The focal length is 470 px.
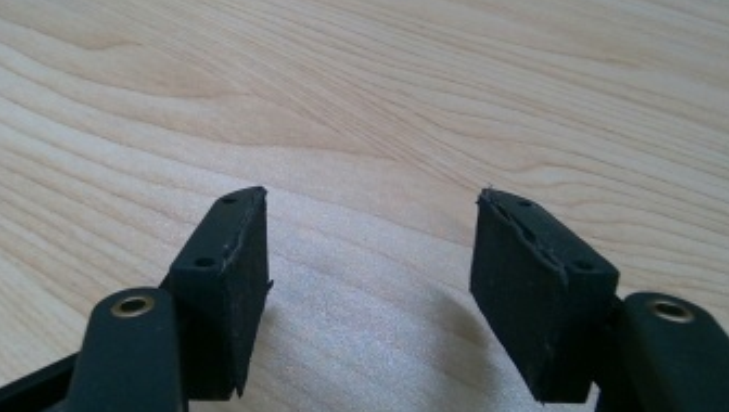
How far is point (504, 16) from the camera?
19.9 cm

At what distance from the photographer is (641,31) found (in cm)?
19.9

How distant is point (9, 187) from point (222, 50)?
84mm

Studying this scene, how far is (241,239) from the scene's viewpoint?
0.077 metres

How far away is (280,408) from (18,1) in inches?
7.85

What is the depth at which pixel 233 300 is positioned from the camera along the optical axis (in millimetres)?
70

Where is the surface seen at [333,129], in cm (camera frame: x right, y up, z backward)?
(-1.0, 2.4, -15.0)

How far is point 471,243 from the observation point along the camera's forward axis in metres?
0.126

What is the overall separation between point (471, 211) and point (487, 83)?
0.059 metres

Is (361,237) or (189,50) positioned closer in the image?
(361,237)

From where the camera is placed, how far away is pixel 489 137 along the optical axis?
15.2 cm

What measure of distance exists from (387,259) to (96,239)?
0.075 meters

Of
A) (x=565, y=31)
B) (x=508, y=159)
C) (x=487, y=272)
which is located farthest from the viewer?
(x=565, y=31)

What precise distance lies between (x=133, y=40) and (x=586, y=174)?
0.542 feet

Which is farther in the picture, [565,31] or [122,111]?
[565,31]

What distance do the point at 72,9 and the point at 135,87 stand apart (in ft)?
0.206

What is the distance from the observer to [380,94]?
163 millimetres

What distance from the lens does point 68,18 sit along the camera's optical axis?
18.0 cm

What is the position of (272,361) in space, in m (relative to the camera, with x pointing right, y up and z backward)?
(-0.020, -0.034, -0.102)

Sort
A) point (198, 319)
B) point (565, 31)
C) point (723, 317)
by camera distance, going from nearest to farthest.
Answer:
point (198, 319)
point (723, 317)
point (565, 31)

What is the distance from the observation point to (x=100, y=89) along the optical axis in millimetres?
154

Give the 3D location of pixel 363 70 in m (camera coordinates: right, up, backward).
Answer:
(-0.001, 0.049, -0.170)

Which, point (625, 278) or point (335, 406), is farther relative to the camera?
point (625, 278)
